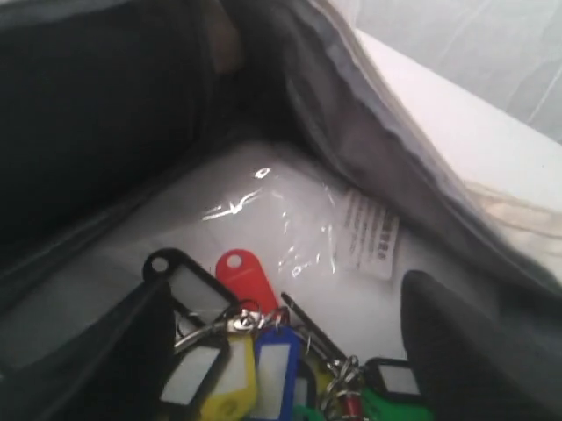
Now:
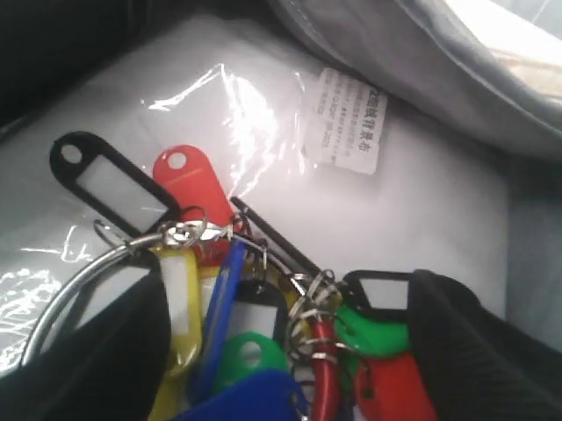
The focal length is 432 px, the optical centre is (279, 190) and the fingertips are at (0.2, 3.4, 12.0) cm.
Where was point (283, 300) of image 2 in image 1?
[312, 374]
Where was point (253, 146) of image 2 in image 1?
[294, 250]
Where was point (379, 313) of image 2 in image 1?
[394, 395]
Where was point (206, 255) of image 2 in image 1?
[257, 337]
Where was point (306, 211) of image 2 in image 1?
[334, 305]
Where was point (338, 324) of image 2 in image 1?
[364, 403]
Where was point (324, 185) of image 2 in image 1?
[351, 285]
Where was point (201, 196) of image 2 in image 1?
[253, 290]
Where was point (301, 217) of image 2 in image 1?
[330, 309]
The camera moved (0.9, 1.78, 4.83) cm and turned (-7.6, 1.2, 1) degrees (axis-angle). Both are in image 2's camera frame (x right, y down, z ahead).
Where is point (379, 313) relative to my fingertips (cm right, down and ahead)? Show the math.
Same point in image 1: (394, 395)
Lens distortion: small, but there's too little parallax to triangulate reliably
Depth by eye ≈ 13.8 cm
Right of the camera = (x - centre x) * depth / focal length = (379 - 279) * 13.8 / 432 = 3.2 cm
Down from the camera = (y - centre y) * depth / focal length = (313 - 190) * 13.8 / 432 = 3.9 cm
From the fingertips = (right, down, depth) - fingertips = (3.2, 3.9, 13.8) - (0.2, 3.4, 12.0) = (3.0, 0.5, 1.8) cm
If I closed now, would that point be between the fingertips? maybe
